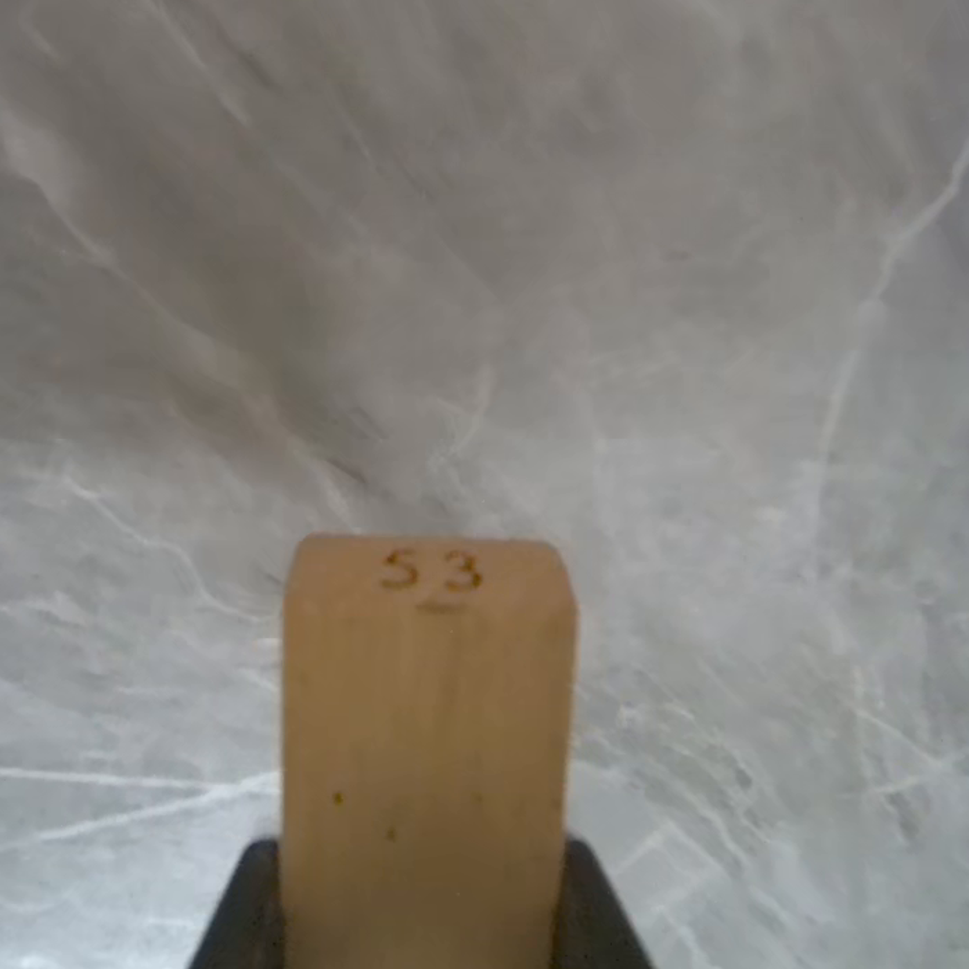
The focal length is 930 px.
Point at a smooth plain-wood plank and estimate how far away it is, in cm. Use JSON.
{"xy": [429, 629], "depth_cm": 8.2}
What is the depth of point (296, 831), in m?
0.08
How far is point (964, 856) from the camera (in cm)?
18.7
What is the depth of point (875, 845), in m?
0.18
